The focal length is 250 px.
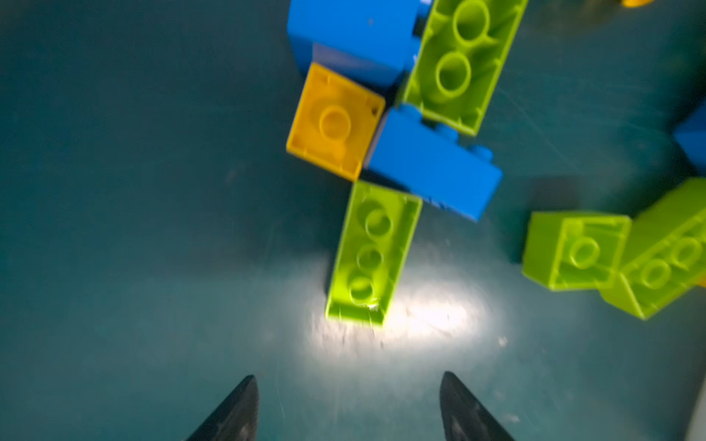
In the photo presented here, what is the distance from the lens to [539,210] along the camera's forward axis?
130 mm

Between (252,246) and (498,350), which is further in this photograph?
(498,350)

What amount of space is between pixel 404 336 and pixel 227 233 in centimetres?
11.0

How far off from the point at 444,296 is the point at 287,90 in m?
0.126

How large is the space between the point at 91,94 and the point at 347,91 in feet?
0.350

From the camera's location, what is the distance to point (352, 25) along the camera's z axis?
77 millimetres

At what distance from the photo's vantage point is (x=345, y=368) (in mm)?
148

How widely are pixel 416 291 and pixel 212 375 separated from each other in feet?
0.410

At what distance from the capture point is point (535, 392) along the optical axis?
163mm

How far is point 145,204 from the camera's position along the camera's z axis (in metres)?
0.116

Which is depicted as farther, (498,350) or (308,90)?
(498,350)

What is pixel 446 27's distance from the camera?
0.088 metres

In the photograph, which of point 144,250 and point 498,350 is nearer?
point 144,250

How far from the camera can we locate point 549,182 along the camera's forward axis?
0.127 m

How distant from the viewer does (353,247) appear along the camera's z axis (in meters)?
0.119

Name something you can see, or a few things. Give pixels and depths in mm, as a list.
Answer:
- long lime-green brick (372, 254): 120 mm
- blue brick (431, 164): 92 mm
- yellow square brick (334, 122): 102 mm

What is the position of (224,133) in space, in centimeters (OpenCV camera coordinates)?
(-5.6, -4.4, 11.0)

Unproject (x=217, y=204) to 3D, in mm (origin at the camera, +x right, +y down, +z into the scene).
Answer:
(-63, -15, 118)
